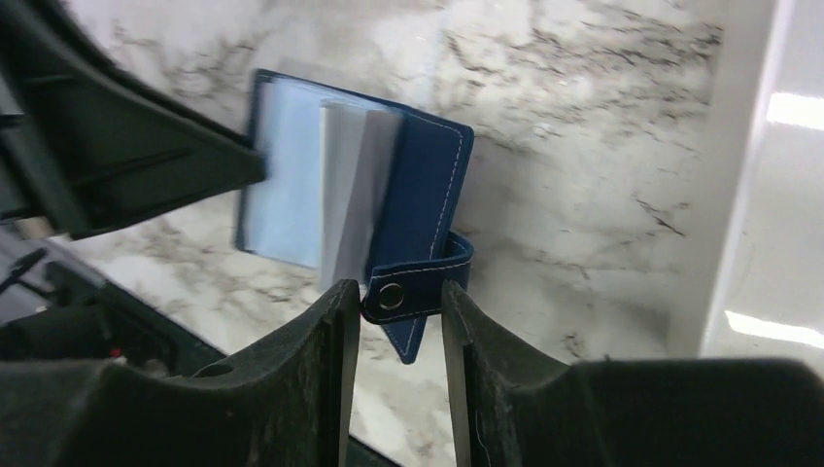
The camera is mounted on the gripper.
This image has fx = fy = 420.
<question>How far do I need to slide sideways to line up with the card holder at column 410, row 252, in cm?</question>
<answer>right by 0.3 cm</answer>
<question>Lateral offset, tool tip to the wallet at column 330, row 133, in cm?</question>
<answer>left by 3.2 cm</answer>
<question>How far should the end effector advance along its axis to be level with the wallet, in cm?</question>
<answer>about 7.5 cm</answer>
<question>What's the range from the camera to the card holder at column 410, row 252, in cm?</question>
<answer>about 20.3 cm</answer>
